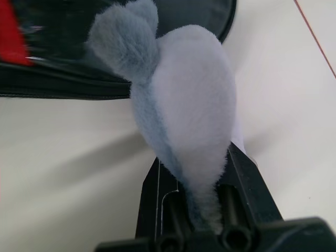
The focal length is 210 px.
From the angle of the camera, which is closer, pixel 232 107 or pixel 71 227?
pixel 232 107

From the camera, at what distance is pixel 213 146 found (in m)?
0.062

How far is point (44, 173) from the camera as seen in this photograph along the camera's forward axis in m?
0.109

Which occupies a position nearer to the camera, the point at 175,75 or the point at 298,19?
the point at 175,75

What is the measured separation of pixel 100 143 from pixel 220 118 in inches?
3.18

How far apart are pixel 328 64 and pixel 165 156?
0.846 feet

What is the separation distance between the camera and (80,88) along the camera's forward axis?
0.375 ft

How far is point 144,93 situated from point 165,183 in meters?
0.028

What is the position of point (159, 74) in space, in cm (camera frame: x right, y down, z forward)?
(-0.2, -1.5, 6.1)

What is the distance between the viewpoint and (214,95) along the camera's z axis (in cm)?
6.2

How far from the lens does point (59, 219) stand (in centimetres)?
10.9

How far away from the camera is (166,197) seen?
61mm

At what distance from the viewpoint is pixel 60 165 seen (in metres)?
0.112

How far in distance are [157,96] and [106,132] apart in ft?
0.231

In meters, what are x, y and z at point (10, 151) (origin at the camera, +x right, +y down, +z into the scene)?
(-0.079, 0.013, 0.105)

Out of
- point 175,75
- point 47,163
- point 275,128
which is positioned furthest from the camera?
point 275,128

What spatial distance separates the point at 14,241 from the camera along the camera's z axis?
10.1 cm
